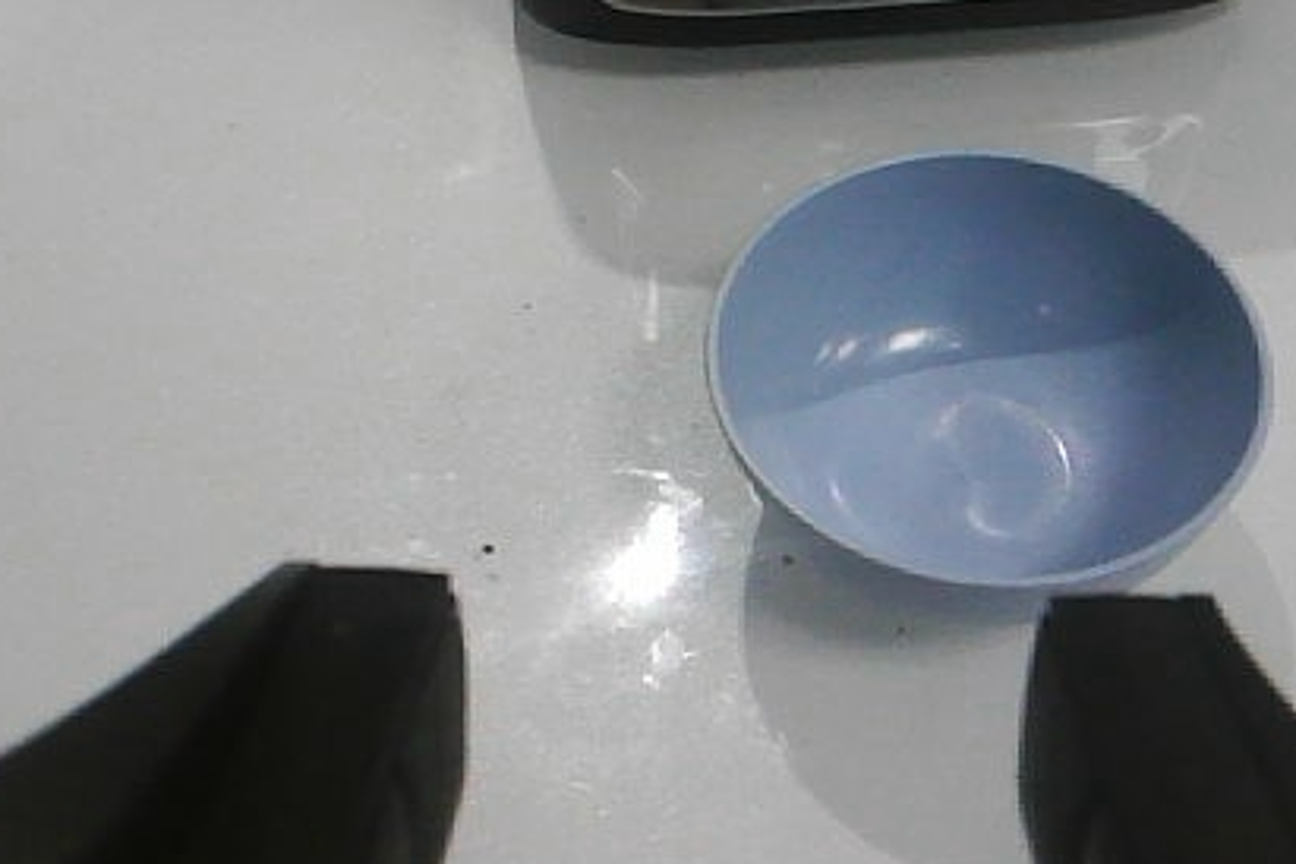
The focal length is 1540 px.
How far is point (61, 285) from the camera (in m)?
0.464
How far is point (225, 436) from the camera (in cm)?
42.8
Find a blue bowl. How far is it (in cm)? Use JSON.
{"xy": [985, 367], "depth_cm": 43.0}
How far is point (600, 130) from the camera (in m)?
0.504
